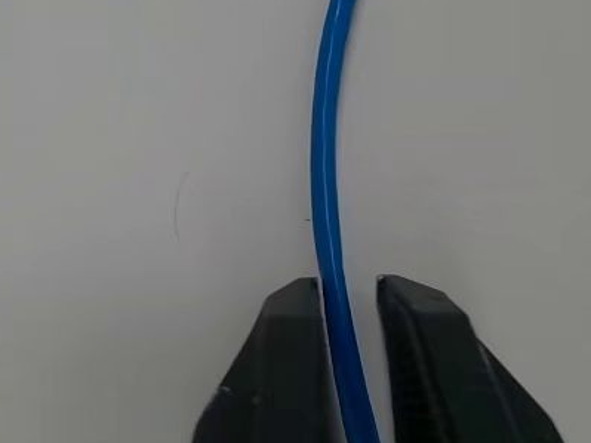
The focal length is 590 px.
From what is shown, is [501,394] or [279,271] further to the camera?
[279,271]

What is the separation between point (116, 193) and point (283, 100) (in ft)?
0.114

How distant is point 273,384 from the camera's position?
0.066 metres

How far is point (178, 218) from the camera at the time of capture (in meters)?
0.103

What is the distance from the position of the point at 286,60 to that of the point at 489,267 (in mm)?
54

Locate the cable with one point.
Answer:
(328, 154)

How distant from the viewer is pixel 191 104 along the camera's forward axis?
0.353 ft

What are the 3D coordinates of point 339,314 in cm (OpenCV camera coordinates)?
(0.7, 1.5, 9.3)

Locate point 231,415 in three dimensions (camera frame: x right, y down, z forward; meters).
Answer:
(-0.007, 0.022, 0.064)

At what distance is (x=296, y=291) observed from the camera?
8.2 centimetres

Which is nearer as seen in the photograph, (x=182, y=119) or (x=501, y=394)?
(x=501, y=394)

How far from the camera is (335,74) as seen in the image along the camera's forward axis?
0.107m

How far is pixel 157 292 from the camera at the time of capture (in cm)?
10.0

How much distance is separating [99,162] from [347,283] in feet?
0.160

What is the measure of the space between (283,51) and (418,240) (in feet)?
0.143

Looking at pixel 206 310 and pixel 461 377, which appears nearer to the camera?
pixel 461 377

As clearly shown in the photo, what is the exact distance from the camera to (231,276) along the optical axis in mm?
101

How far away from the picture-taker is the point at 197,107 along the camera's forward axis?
107 mm
